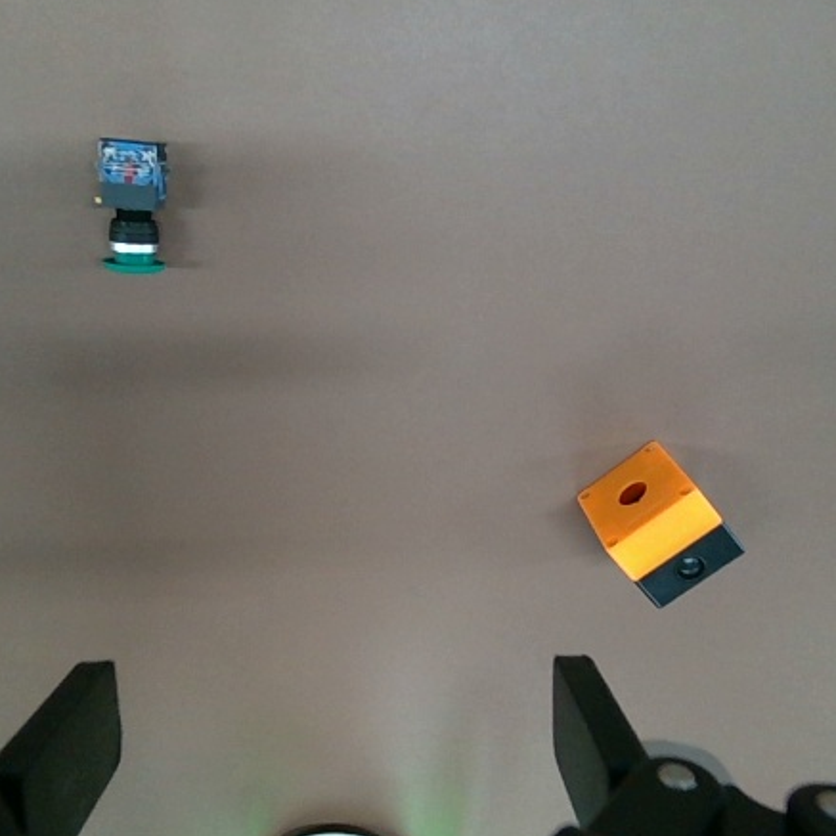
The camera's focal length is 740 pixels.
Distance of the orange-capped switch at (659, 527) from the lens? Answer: 48.2 cm
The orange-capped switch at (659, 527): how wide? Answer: 7.0 cm
